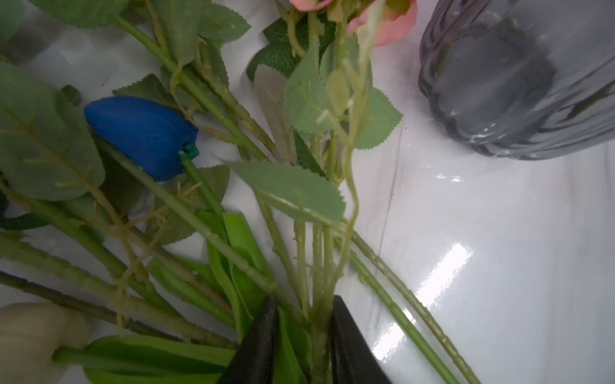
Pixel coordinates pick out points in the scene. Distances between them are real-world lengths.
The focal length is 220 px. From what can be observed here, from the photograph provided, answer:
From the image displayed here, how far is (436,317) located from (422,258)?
2.8 cm

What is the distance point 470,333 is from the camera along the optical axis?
11.2 cm

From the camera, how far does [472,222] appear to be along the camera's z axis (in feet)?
0.40

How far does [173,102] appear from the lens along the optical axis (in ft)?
0.36

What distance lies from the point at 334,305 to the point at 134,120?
10.8cm

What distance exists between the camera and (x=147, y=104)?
94 mm

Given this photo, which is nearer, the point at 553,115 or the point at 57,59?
the point at 553,115

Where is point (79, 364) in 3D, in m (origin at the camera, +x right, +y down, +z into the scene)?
(-0.094, 0.070, 0.090)

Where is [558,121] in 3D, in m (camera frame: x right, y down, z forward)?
(0.104, -0.025, 0.088)

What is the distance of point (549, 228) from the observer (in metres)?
0.12

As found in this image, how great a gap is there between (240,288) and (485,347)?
128mm

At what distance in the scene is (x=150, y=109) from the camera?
0.09 metres

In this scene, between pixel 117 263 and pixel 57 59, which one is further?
pixel 57 59

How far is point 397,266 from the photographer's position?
0.381 feet

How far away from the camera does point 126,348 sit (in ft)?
0.31

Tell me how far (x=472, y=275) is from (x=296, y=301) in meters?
0.10

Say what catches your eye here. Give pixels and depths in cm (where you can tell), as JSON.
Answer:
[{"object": "blue tulip", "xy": [143, 135], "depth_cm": 9.0}, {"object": "pink bloom", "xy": [386, 26]}, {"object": "thin green stem", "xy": [319, 299], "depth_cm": 8.8}]
